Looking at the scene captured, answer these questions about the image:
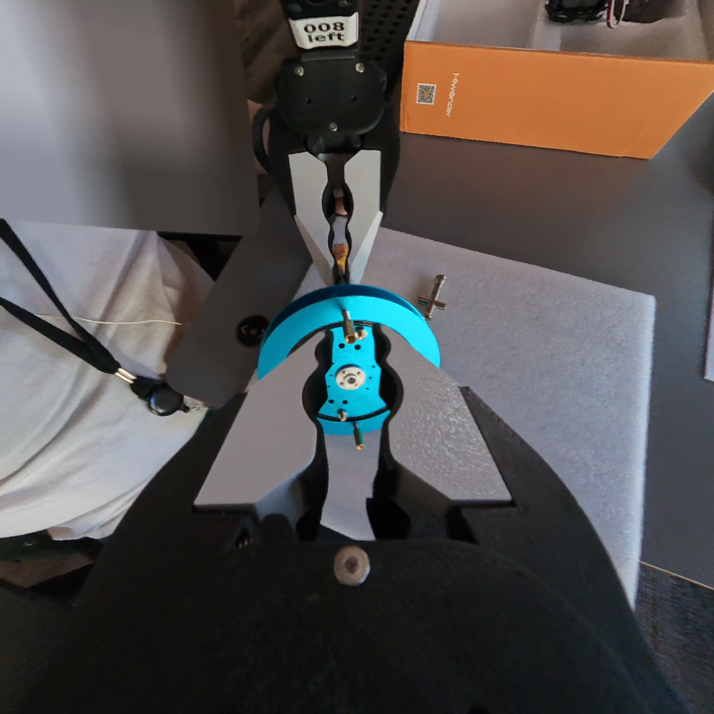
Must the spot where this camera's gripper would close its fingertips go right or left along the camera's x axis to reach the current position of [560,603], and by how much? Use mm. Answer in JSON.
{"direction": "right", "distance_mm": 33}

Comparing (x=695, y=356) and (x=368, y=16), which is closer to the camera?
(x=695, y=356)

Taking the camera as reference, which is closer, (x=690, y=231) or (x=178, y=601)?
(x=178, y=601)

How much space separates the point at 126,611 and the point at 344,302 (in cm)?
14.2

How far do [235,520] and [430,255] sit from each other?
297mm

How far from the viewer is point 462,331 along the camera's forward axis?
27.3cm

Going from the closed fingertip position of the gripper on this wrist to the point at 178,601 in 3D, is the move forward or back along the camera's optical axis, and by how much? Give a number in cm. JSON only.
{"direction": "back", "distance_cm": 10.7}

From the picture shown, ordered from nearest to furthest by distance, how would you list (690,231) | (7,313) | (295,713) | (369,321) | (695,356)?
1. (295,713)
2. (369,321)
3. (7,313)
4. (695,356)
5. (690,231)

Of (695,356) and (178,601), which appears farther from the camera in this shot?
(695,356)

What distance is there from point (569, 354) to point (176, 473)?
0.968 ft

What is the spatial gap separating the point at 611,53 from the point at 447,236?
25.2cm

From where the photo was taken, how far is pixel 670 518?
213 millimetres

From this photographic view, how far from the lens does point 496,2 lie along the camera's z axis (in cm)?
35.1

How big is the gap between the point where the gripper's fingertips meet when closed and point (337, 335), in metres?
0.028

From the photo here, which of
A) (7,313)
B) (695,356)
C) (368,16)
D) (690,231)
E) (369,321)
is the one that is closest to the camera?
(369,321)

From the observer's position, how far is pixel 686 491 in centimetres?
21.8

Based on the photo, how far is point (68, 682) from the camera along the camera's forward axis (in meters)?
0.041

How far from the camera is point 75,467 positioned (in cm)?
25.8

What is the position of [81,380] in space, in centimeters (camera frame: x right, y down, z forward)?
(-22.3, 1.9, 24.3)

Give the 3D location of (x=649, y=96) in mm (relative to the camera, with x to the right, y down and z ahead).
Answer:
(279, -248, 285)

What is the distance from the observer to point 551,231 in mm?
309

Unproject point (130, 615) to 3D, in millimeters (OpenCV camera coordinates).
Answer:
(-36, 41, 48)

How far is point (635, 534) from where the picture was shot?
209 millimetres

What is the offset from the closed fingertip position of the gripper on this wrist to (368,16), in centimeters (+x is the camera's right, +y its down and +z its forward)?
(1.9, -48.6, 28.6)

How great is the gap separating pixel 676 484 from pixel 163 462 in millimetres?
450

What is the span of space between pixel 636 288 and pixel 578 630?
0.344m

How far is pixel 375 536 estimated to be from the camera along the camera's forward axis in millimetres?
218
